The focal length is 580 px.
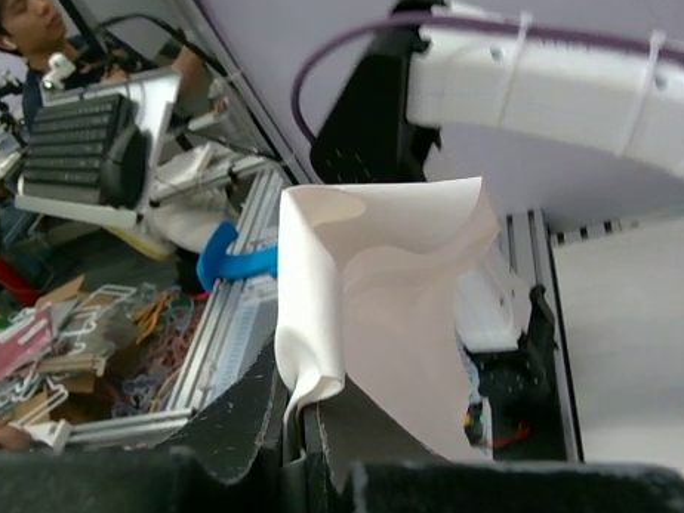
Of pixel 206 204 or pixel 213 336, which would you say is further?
pixel 206 204

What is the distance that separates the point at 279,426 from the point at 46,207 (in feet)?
2.689

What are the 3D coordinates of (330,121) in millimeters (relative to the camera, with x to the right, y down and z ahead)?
(-7, -86, 373)

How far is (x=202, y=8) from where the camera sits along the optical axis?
2.254 ft

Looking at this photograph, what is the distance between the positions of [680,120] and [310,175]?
1.875 ft

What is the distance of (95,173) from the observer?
713 mm

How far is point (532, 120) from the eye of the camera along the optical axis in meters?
0.341

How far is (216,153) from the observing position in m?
1.472

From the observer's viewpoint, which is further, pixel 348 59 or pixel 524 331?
pixel 348 59

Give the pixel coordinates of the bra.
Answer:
[381, 284]

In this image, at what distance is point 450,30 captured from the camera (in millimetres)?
338

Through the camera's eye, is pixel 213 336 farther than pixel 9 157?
No

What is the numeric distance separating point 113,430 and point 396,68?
2.496 feet

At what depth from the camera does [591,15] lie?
63.8cm

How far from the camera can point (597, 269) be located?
717 mm

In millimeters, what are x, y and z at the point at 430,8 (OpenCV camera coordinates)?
(53, -151, 354)

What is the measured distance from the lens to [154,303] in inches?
92.77

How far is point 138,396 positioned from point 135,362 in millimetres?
161
